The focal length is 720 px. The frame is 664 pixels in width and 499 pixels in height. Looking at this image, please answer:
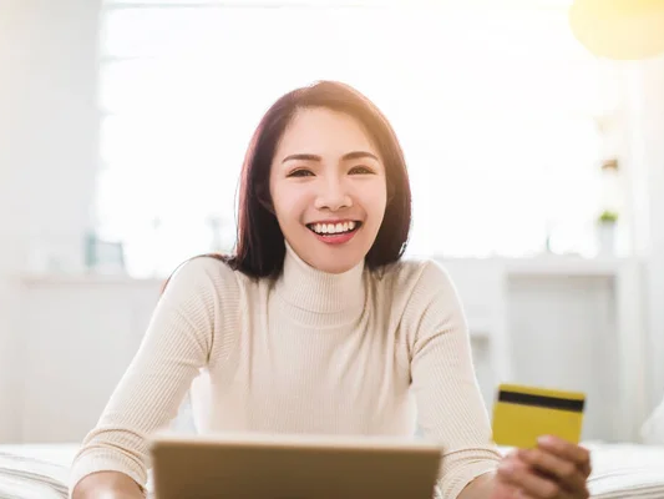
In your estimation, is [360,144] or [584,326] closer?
[360,144]

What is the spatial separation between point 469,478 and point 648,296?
2.13 metres

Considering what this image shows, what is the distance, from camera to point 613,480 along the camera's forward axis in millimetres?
1224

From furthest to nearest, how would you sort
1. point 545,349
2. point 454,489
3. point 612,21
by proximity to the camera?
point 545,349, point 612,21, point 454,489

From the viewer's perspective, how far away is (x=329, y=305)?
1.28 m

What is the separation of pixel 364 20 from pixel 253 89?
0.59m

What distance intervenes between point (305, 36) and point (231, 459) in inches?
113

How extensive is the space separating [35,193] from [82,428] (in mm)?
976

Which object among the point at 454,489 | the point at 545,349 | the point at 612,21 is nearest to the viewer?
the point at 454,489

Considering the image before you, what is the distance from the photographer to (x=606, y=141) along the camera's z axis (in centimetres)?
321

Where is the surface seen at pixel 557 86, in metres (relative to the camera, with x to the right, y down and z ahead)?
(0.99, -0.71, 3.16)

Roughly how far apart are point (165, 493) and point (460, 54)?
2.83 m

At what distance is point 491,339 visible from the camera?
9.06ft

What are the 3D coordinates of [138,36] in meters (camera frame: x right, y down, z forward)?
(-0.87, -0.96, 3.23)

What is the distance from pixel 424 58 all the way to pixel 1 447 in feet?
7.74

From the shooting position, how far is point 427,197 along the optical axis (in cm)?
315

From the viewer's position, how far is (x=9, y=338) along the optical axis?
9.21 feet

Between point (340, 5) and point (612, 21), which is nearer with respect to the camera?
point (612, 21)

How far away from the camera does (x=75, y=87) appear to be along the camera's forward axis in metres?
3.11

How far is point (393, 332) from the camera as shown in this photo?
4.20 ft

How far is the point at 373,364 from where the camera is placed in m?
1.27

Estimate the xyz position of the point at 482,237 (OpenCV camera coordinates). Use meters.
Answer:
(0.66, -0.05, 3.15)
